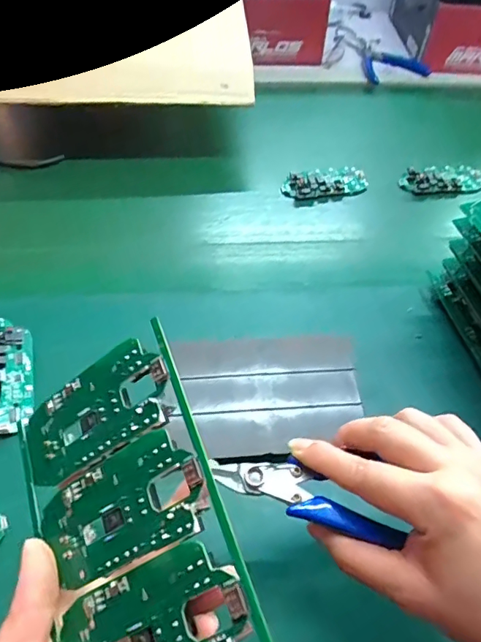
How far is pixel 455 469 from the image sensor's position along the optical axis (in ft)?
0.729

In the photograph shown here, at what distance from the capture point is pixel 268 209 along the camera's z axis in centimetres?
52.4

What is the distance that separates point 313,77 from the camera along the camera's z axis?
716mm

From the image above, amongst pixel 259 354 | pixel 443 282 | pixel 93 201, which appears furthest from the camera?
pixel 93 201

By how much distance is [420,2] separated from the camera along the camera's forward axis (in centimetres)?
67.9

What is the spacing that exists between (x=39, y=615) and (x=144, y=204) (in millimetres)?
428

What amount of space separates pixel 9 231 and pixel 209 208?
0.218 metres

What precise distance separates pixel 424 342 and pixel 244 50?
37.0 cm

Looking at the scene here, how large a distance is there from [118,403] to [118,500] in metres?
0.043

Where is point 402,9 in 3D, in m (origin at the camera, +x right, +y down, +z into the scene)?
(0.248, -0.476, 0.733)

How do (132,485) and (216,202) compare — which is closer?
(132,485)

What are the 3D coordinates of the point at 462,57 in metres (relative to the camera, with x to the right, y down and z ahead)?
(0.316, -0.375, 0.683)

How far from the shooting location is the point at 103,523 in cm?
21.6

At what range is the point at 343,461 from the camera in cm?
24.0

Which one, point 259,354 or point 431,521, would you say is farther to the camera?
point 259,354

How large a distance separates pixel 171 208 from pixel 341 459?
0.380 metres

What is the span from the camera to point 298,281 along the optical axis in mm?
450

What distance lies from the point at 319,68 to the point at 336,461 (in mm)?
641

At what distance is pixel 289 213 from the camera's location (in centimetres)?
52.8

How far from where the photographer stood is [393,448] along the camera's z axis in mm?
237

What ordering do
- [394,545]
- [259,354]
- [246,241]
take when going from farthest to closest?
[246,241]
[259,354]
[394,545]

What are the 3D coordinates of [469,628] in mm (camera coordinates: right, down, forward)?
(99, 132, 206)

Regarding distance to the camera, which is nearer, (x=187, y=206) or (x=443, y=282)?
(x=443, y=282)
